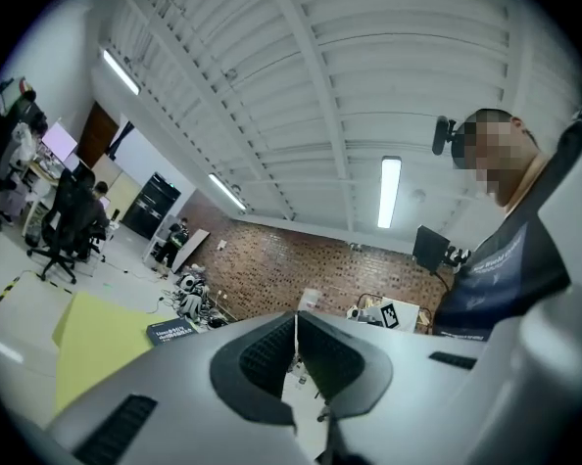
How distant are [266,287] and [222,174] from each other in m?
2.837

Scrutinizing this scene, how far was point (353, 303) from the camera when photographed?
2153mm

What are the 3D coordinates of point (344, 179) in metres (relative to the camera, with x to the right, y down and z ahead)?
(0.710, -0.713, 1.866)

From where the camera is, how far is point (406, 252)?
7.205 feet

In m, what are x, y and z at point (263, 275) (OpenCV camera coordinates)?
(-0.608, 0.935, 3.115)

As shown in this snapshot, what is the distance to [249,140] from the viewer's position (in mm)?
2143

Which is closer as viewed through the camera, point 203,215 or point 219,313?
point 219,313

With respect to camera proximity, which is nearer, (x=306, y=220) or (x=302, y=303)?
(x=302, y=303)

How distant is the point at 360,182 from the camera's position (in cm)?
186.4

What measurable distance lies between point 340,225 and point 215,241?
3742 millimetres

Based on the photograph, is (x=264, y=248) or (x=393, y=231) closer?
(x=393, y=231)

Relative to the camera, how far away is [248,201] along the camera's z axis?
160.89 inches

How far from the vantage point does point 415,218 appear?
2.007 meters

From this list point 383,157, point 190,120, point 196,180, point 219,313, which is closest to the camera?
point 383,157

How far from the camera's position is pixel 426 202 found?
1.663 meters

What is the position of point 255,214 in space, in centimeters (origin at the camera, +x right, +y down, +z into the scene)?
(-106.7, -53.0, 436.3)

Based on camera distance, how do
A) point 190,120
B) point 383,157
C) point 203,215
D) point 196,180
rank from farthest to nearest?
point 203,215
point 196,180
point 190,120
point 383,157

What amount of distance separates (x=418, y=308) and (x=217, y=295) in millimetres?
4020

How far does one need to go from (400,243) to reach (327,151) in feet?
6.642

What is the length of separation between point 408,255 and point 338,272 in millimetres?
1289

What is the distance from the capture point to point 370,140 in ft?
4.667

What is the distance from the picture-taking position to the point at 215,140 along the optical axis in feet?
7.862

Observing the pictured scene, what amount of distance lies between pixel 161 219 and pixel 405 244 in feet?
32.108
